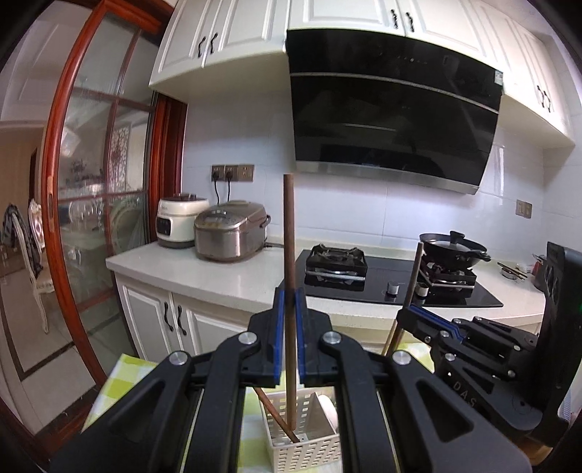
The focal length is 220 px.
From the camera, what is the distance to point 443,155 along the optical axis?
2.441 ft

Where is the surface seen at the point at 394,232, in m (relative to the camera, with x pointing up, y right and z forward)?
(0.035, 0.516, 1.027)

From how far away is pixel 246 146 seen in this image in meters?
1.099

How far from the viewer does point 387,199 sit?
1.002 metres

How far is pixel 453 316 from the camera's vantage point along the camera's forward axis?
1.562 ft

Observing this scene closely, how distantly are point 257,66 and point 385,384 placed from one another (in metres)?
1.042

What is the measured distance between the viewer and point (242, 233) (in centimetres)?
83.5

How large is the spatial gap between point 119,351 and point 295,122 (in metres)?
1.545

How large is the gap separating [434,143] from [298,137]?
57.9 cm

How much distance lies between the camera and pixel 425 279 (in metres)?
0.726

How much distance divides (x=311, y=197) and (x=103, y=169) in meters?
1.081

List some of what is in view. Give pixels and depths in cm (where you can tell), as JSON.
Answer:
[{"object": "stove", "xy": [392, 280]}, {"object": "kitchen counter", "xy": [203, 277], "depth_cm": 70.1}, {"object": "chopstick", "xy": [289, 233], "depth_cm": 12.5}, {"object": "lidded wok", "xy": [454, 247], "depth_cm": 65.2}, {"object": "white slotted basket", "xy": [309, 451]}]

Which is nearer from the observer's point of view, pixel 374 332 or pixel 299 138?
pixel 374 332

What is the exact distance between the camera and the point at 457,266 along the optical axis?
63.6cm

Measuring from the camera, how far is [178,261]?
0.813m

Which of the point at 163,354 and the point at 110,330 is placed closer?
the point at 163,354

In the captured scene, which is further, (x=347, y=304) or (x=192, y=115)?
(x=192, y=115)

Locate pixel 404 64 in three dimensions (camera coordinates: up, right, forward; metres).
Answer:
(0.635, 0.413, 0.547)
